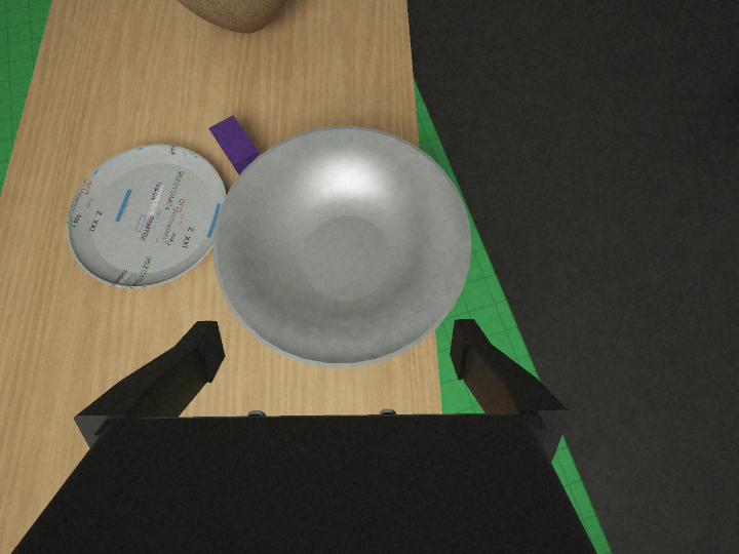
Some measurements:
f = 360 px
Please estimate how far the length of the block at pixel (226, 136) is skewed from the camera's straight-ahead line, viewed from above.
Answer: ~35 degrees
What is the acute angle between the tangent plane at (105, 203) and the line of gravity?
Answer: ~90 degrees
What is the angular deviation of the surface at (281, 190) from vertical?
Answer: ~42 degrees
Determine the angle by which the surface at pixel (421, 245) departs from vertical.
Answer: ~54 degrees
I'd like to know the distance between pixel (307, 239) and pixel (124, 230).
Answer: ~17 cm
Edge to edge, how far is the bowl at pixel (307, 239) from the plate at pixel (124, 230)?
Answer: ~3 cm
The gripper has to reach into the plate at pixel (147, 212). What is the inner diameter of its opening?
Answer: ~14 cm
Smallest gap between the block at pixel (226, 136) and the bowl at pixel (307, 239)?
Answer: ~4 cm
